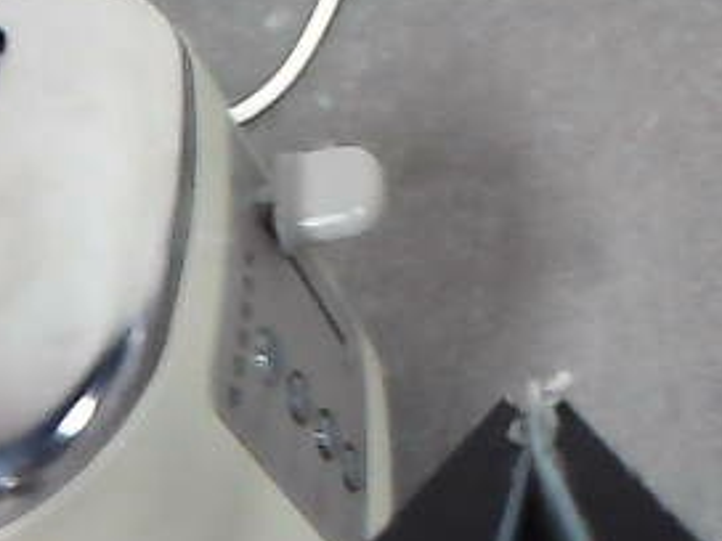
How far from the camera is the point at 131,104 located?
285mm

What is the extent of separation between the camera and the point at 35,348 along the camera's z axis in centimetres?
25.1

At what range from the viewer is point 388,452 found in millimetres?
392

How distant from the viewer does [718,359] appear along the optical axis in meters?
0.398

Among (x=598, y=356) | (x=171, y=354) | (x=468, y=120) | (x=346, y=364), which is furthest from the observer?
(x=468, y=120)

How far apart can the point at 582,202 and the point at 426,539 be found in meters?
0.368

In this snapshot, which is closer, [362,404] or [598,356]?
[362,404]

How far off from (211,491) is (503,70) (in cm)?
28.3

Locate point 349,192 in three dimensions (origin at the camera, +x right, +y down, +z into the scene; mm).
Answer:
(-3, -20, 314)

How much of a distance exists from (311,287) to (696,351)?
144mm

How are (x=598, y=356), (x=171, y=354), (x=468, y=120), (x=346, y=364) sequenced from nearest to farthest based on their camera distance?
(x=171, y=354)
(x=346, y=364)
(x=598, y=356)
(x=468, y=120)

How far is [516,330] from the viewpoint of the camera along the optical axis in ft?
1.413

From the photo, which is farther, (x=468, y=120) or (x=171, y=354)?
(x=468, y=120)

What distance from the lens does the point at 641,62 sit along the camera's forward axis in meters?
0.484

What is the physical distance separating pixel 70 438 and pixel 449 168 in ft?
0.877

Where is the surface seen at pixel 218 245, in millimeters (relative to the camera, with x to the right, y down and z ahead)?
(-32, -6, 282)

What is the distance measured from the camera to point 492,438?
0.117 meters

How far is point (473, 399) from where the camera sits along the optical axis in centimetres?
42.0

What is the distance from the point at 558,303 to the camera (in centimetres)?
43.1

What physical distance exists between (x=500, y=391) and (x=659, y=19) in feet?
0.604

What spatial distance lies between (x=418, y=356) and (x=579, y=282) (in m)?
0.065

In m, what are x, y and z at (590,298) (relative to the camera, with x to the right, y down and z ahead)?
(0.082, 0.011, 0.428)
